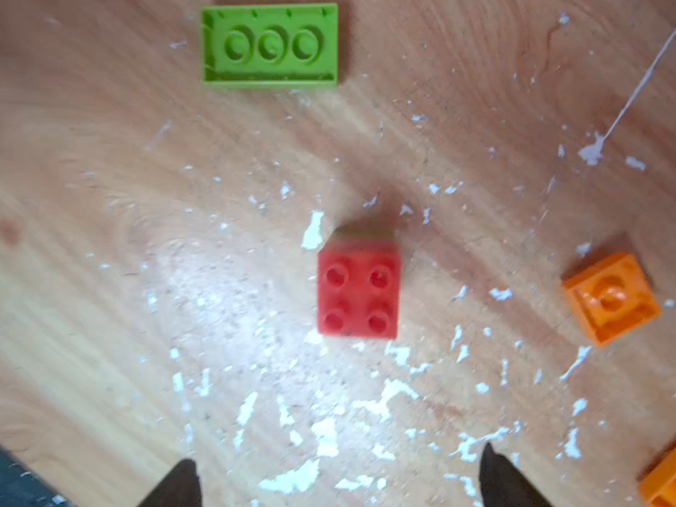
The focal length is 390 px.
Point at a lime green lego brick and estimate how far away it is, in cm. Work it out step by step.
Position in the image: (267, 45)
Endpoints: (203, 47), (337, 44)
Apparent size = √((337 − 203)² + (47 − 44)²) = 134 px
Real size ≈ 6.4 cm
Distance = focal length × real size ÷ apparent size = 390 × 6.4 ÷ 134 = 18.6 cm
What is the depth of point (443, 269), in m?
0.202
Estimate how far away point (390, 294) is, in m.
0.147
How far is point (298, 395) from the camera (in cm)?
22.2
